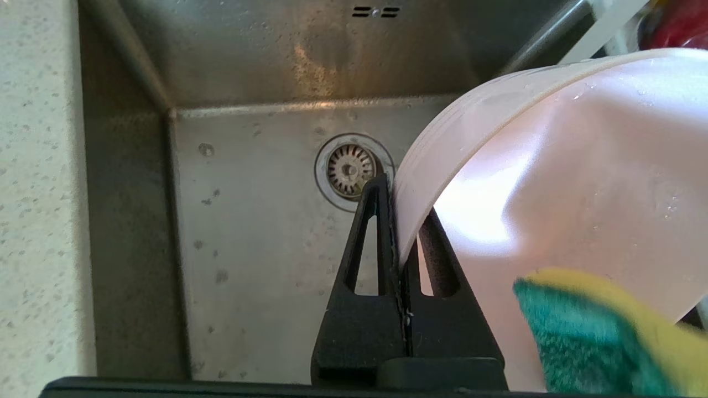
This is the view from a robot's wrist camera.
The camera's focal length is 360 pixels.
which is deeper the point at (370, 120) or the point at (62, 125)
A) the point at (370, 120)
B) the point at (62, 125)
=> A)
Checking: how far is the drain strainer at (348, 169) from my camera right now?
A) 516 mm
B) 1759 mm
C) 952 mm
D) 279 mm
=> A)
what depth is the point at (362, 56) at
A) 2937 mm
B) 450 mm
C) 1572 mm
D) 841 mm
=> B)
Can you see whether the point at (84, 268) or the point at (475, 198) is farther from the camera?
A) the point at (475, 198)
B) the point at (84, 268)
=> B)
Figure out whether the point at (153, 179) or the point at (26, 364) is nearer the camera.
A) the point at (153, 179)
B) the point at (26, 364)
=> B)
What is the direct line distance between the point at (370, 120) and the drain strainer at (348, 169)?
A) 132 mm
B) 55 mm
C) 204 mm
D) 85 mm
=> D)
